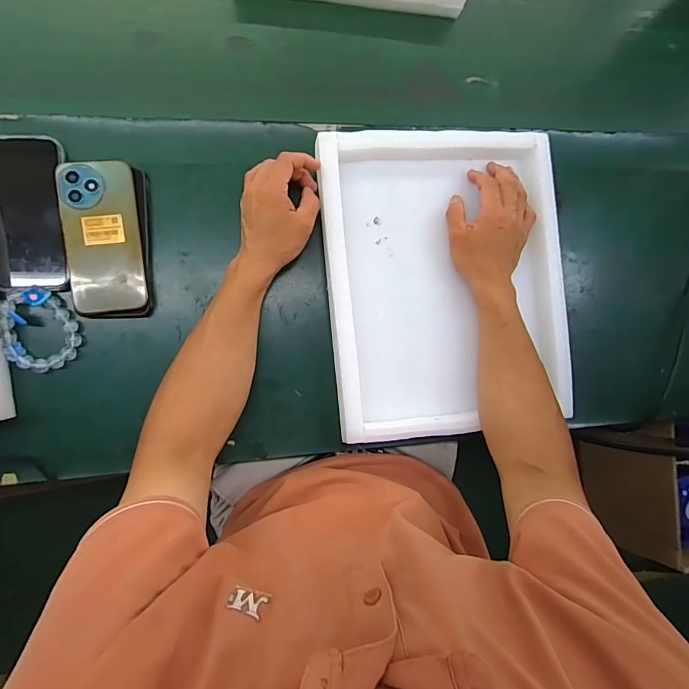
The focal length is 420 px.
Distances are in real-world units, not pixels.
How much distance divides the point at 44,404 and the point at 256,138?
388 mm

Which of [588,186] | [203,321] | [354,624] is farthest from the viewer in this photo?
[588,186]

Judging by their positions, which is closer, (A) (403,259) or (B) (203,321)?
(B) (203,321)

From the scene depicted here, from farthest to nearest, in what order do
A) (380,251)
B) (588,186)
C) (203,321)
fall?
1. (588,186)
2. (380,251)
3. (203,321)

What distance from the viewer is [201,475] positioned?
16.71 inches

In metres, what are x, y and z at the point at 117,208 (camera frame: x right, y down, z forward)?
(-0.245, -0.147, 0.456)

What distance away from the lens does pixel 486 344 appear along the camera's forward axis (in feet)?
1.60

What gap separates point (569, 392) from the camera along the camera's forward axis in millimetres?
524

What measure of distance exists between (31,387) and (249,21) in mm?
512

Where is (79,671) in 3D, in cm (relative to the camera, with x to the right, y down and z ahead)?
(-13.6, 16.9, 21.7)

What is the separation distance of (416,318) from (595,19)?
1.14m

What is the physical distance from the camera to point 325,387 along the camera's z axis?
0.51 meters

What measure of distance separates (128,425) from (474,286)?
0.43 meters

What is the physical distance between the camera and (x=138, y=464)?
0.41 metres

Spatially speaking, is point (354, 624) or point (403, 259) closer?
point (354, 624)

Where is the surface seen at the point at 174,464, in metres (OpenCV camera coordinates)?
(-0.159, 0.112, 0.394)

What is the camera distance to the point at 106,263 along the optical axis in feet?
1.49

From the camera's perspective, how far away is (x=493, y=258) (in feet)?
1.58

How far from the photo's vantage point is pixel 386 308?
51.2 centimetres

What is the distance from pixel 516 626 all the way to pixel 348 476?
0.25 meters

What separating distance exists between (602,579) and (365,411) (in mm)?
268

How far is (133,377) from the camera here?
0.48 metres
